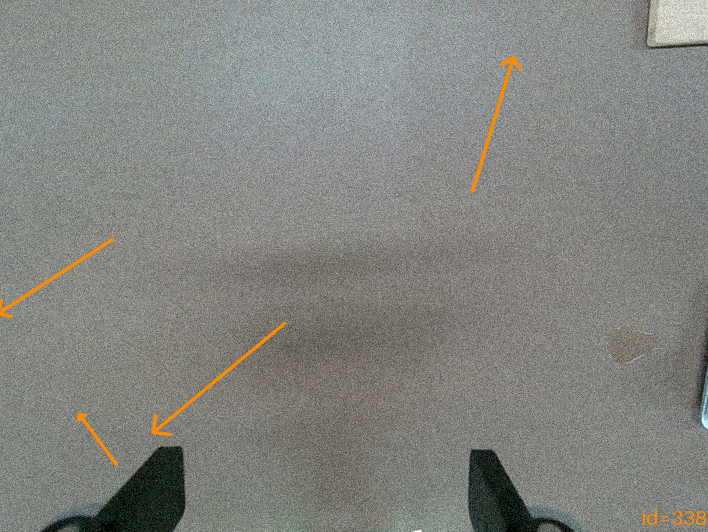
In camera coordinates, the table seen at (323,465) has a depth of 62.8 centimeters.
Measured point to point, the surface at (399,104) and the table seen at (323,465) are 45.5 centimeters apart.
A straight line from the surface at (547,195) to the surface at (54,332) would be 60.0 centimeters long.
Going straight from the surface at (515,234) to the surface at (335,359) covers 25.9 centimeters.
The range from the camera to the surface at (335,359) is 59.1 centimeters.
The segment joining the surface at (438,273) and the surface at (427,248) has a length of 3.3 centimeters.
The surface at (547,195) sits 54.4 centimeters from the camera.
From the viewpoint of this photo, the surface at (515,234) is 55.4 centimeters away.
